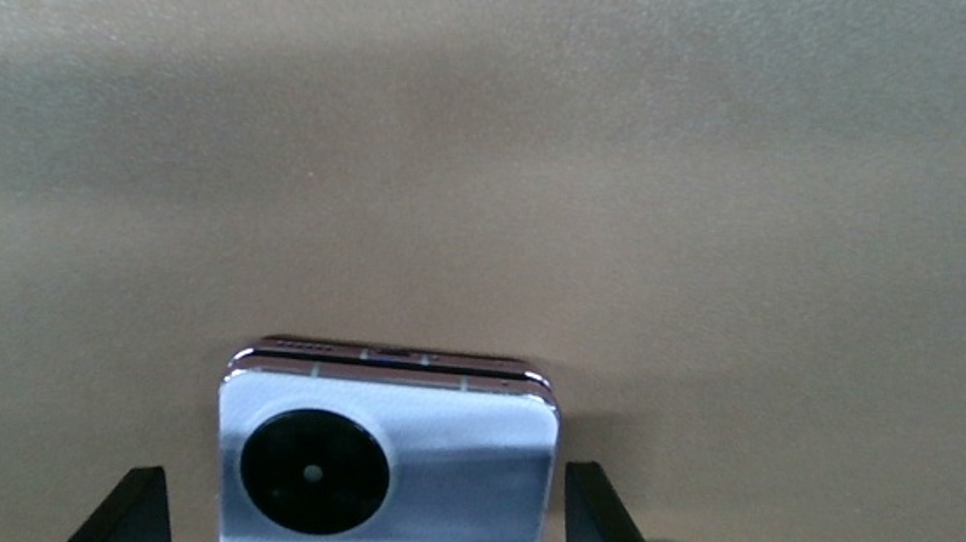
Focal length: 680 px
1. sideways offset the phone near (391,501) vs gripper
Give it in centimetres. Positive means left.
-0.6
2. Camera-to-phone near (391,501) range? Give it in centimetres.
14.2
